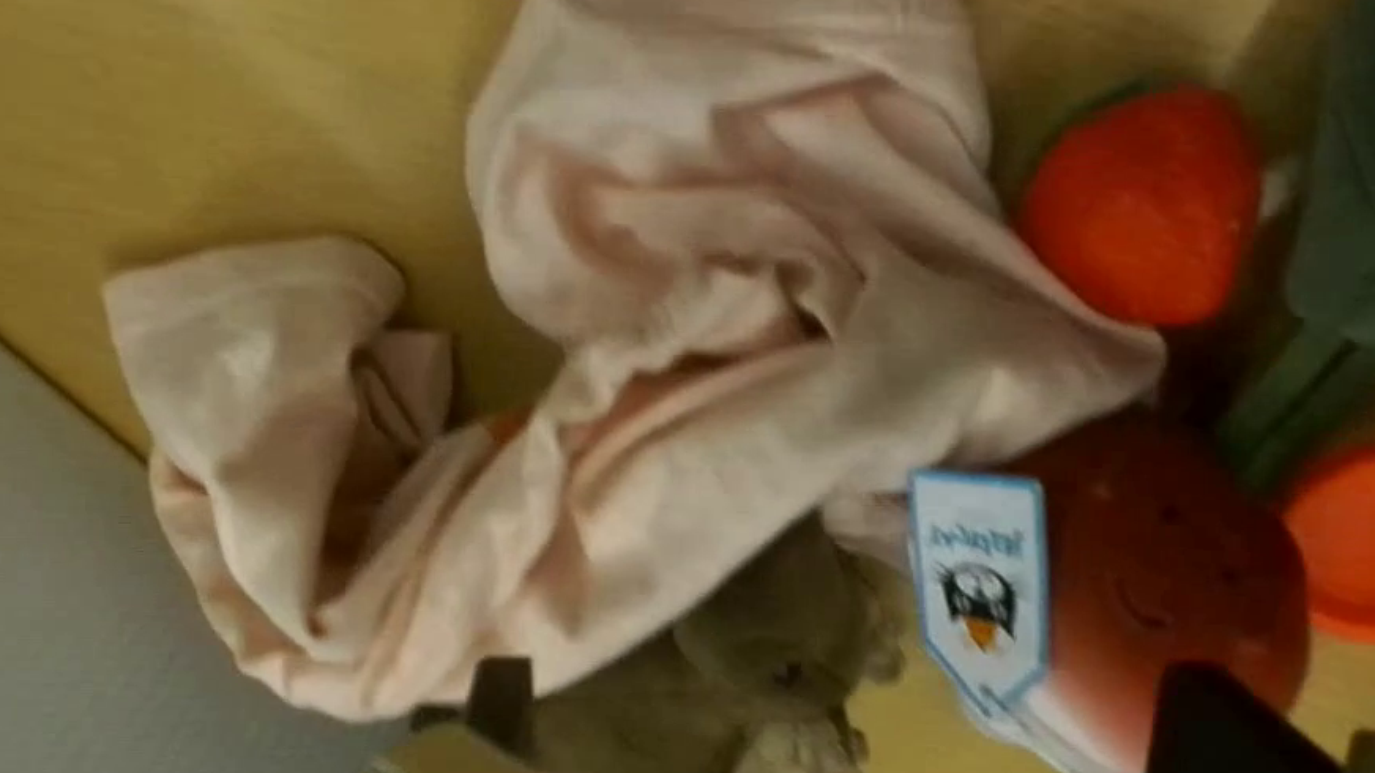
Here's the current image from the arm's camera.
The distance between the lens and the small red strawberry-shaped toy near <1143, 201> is 22.0 cm.
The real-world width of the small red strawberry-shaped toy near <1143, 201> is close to 4.2 cm.
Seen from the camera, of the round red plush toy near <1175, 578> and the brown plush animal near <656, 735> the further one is the brown plush animal.
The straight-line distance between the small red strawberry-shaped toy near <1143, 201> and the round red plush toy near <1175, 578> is 7.2 cm.
